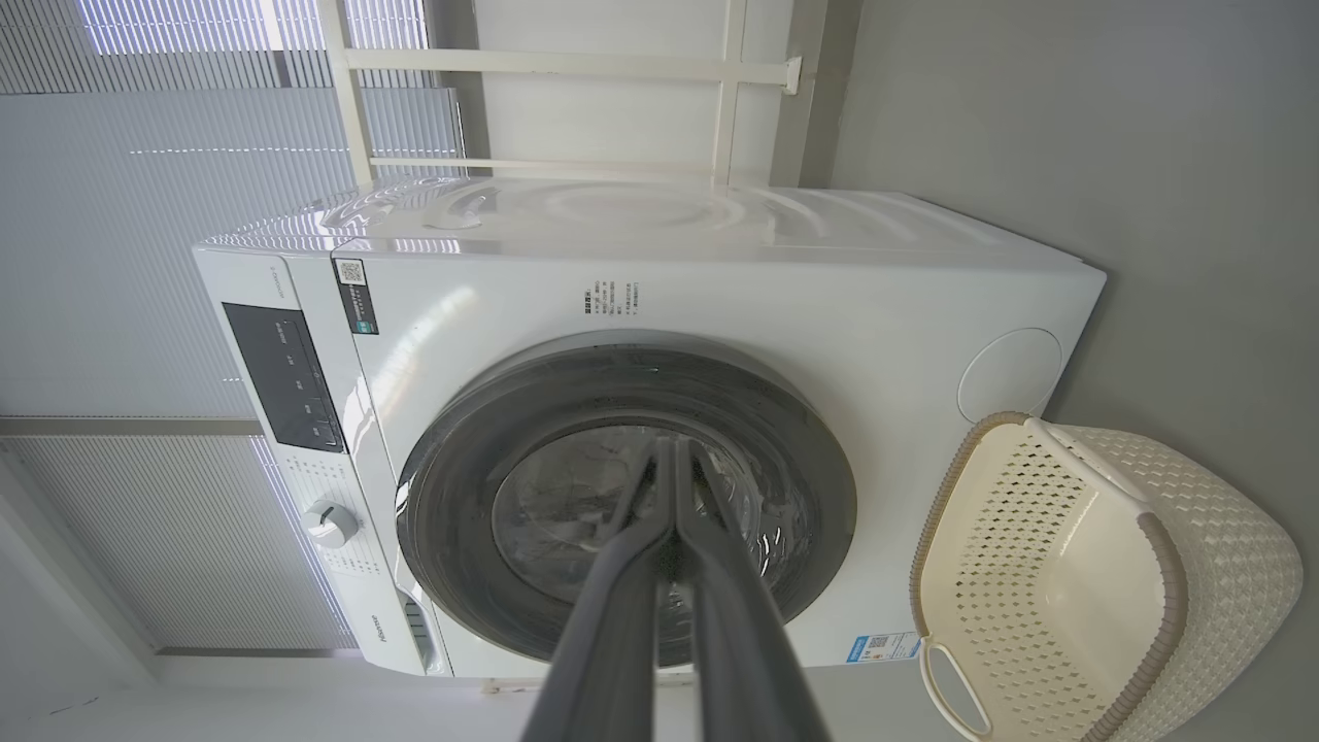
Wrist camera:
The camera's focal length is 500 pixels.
The length of the control panel at (282, 376) is what?
(A) 147 millimeters (B) 264 millimeters
-> (A)
So how far away from us is the control panel at (282, 376) in this picture?
(A) 460 millimeters (B) 231 millimeters (C) 116 millimeters
-> (A)
How much distance separates the camera from the door at (463, 485)?
(A) 753 millimeters (B) 484 millimeters
-> (B)
distance the door at (463, 485) and the control panel at (282, 376)
(A) 383 millimeters (B) 99 millimeters (C) 194 millimeters (D) 50 millimeters
-> (C)
